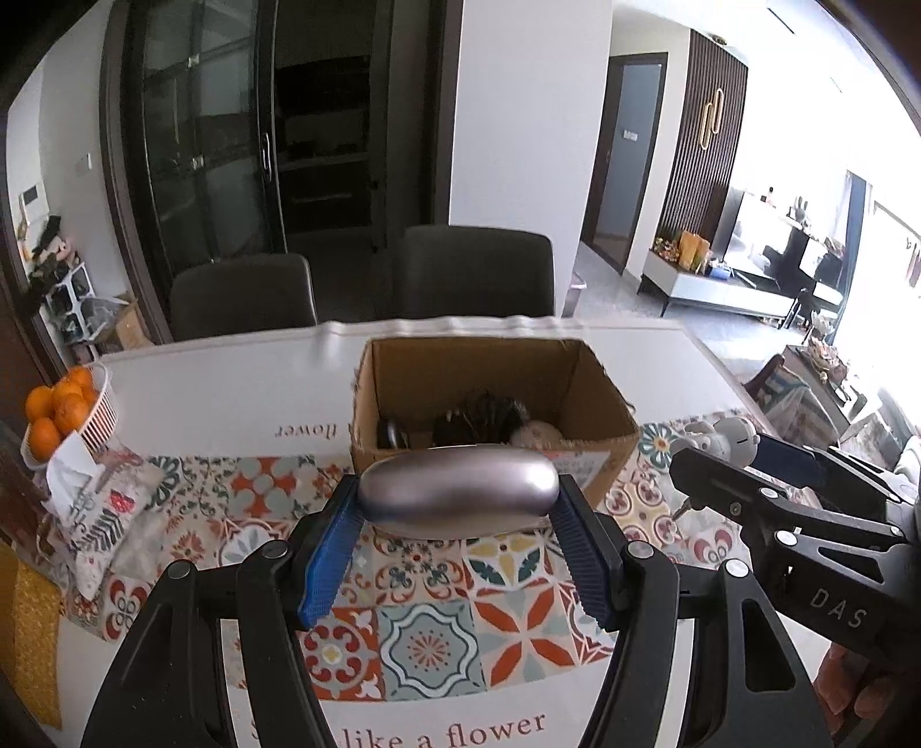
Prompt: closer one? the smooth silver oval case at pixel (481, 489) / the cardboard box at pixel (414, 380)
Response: the smooth silver oval case

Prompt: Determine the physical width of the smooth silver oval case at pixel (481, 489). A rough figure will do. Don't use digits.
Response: one inch

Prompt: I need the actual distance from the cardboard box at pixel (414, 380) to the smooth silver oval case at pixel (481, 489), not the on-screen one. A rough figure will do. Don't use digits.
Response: twelve inches

